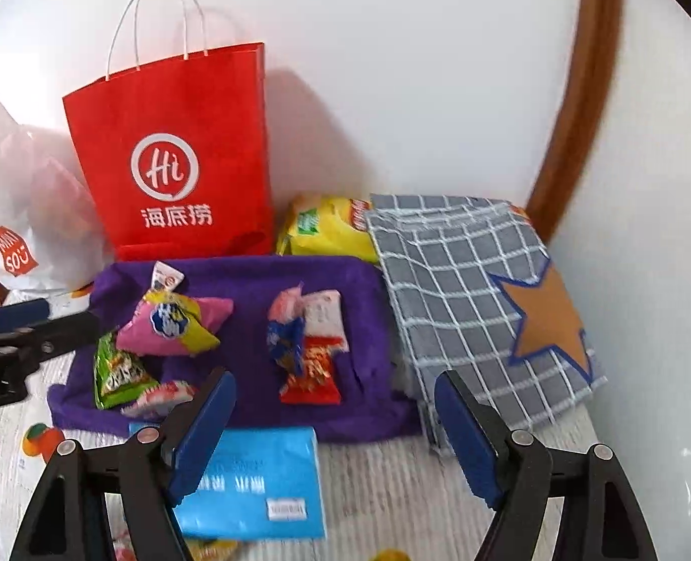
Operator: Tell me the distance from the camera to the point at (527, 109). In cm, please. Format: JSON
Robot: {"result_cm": 38}
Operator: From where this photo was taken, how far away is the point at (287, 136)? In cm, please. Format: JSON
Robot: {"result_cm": 39}
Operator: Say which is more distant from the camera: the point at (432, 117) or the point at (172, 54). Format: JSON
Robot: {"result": "point at (432, 117)"}
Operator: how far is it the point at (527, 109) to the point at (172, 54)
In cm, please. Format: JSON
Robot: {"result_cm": 53}
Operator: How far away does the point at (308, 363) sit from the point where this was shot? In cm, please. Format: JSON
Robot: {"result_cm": 28}
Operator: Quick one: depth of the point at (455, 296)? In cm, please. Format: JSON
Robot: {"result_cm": 35}
